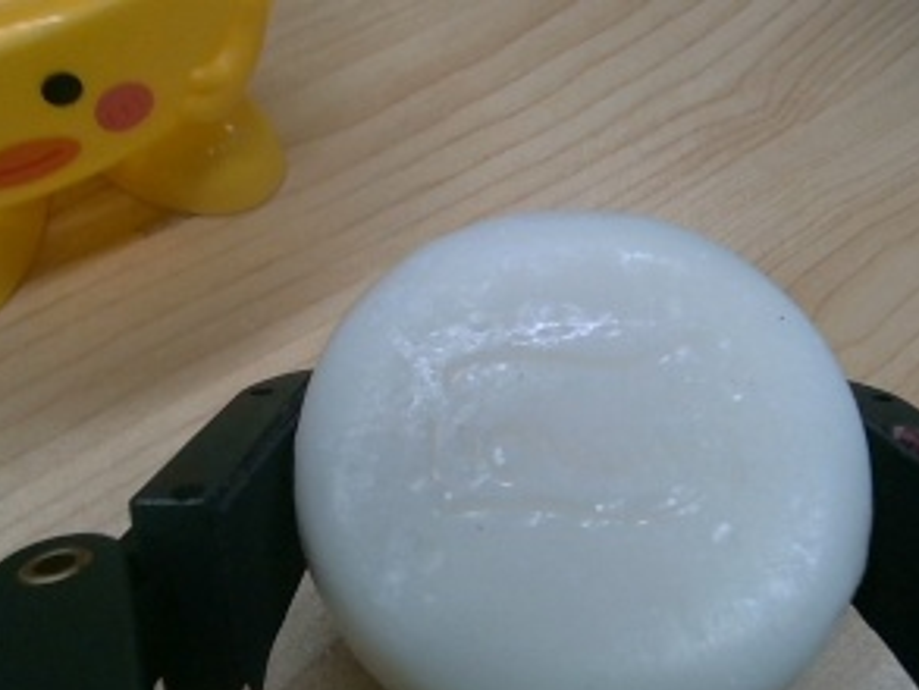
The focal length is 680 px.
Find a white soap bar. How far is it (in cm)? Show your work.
Pixel: (588, 478)
Opposite edges: (299, 483), (867, 483)
Span in pixels = 867 − 299 = 568 px
True span ≈ 6.1 cm
Depth = focal length × true span ÷ span in pixels = 680 × 6.1 ÷ 568 = 7.3 cm
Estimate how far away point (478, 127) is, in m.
0.167
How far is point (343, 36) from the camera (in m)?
0.181
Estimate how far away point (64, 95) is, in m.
0.100
